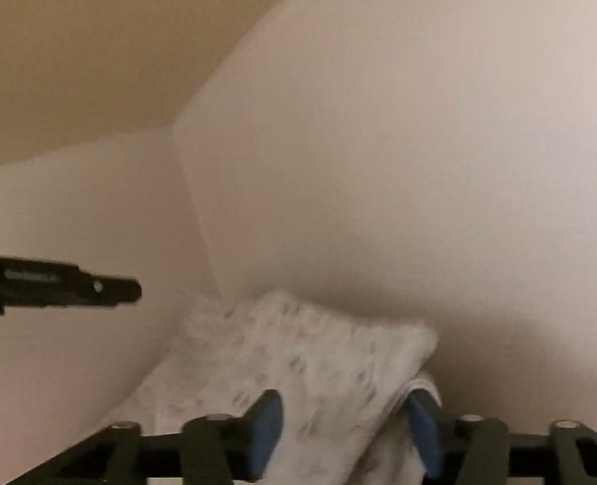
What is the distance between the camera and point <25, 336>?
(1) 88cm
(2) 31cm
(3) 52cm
(2)
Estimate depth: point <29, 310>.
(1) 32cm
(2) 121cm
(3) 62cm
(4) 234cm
(1)
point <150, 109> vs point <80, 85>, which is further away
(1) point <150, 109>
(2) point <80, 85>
(1)
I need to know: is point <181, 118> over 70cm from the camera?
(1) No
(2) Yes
(1)
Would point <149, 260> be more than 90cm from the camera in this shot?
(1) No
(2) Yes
(1)
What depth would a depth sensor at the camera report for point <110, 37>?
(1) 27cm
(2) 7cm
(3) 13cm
(1)
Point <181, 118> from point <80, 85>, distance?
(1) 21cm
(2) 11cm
(2)
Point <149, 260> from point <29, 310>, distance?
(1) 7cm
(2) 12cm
(2)
